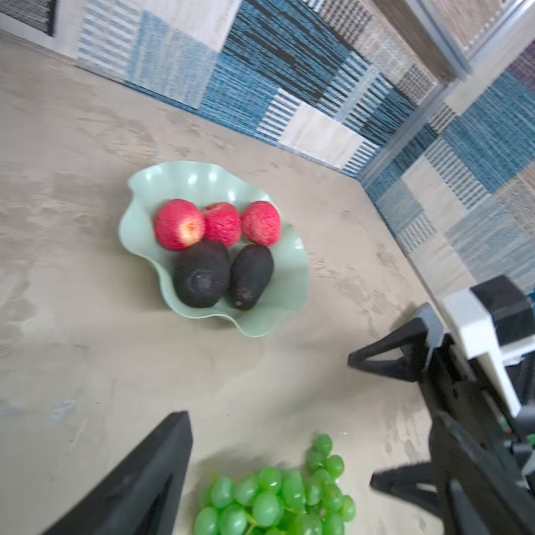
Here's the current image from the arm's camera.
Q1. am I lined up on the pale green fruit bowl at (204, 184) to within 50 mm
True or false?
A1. False

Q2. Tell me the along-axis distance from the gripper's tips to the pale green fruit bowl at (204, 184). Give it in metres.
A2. 0.334 m

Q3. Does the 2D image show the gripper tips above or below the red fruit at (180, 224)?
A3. Below

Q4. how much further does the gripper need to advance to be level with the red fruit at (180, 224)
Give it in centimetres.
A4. 24.8 cm

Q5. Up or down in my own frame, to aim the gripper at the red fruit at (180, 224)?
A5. Down

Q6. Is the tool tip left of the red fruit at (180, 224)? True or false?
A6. False

